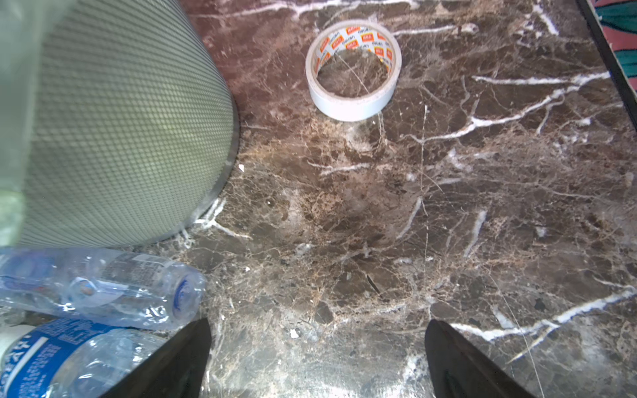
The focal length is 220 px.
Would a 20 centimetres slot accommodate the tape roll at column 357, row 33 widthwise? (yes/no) yes
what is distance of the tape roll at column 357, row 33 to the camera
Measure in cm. 23.0 centimetres
